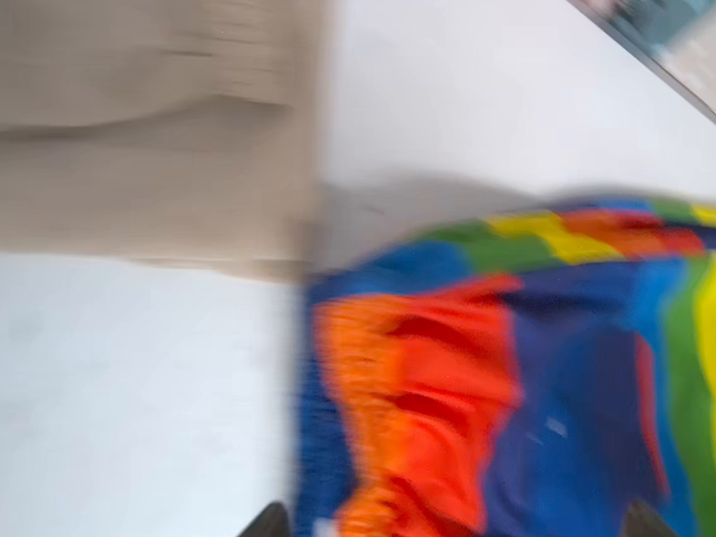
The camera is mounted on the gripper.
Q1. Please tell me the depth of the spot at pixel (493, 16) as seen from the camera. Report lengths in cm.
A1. It's about 33.9 cm away.

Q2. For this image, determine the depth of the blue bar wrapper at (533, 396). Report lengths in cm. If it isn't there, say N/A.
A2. N/A

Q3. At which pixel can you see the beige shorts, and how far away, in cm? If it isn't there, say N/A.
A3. (77, 102), 22.0 cm

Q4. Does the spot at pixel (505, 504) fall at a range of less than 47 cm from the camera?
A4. yes

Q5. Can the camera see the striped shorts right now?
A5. yes

